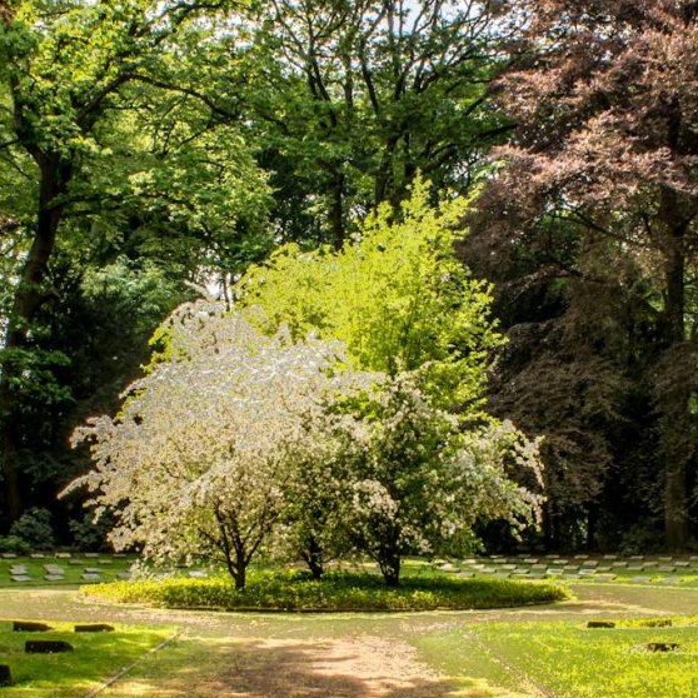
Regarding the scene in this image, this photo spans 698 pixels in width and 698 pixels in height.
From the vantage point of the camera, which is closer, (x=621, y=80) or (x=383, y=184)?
(x=621, y=80)

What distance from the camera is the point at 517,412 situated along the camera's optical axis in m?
22.5

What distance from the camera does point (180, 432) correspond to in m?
13.5

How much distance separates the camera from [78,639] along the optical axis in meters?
8.85

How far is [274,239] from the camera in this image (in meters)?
31.2

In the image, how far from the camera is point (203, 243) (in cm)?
2909

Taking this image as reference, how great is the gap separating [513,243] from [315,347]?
431 inches

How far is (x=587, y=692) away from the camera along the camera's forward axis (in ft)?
21.7

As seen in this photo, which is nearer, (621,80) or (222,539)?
(222,539)

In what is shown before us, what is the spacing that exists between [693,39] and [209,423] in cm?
1392

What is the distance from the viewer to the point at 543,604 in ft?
44.9

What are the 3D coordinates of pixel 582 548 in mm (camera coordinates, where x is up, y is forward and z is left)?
(-5709, 26903, -6663)

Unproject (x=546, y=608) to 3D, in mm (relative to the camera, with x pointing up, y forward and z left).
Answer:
(-3637, 13099, -2761)

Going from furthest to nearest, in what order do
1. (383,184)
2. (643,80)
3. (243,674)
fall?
1. (383,184)
2. (643,80)
3. (243,674)

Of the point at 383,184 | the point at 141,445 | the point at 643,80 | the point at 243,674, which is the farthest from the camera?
the point at 383,184

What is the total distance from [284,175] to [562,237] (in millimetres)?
12692

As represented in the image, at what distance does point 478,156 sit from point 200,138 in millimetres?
9906

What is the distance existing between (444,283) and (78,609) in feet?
28.1

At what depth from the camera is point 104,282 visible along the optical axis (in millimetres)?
26210

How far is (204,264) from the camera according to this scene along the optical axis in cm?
3144

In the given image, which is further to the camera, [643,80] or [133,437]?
[643,80]

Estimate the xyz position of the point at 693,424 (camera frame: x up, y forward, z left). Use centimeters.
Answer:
(-185, 2306, -830)

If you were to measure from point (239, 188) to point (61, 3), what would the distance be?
20.0 feet
